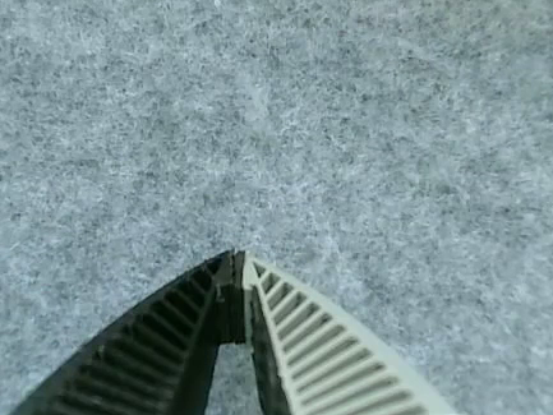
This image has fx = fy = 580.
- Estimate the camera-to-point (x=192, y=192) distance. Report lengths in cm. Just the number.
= 12.4
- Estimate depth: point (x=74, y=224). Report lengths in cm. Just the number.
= 12.4
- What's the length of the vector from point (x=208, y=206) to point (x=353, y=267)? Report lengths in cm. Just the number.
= 3.4
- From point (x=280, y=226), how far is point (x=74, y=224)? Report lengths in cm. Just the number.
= 4.5
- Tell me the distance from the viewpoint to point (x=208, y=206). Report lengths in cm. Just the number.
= 12.4
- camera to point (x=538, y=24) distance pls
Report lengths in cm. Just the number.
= 12.4
